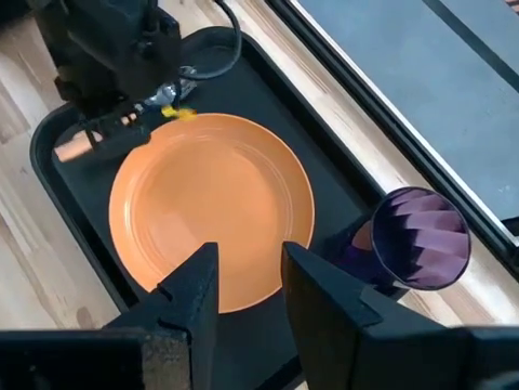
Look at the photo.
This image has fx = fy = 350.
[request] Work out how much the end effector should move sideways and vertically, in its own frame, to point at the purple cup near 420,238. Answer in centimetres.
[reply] 18 centimetres to the right, 10 centimetres down.
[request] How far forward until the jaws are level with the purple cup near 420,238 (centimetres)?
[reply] 21 centimetres.
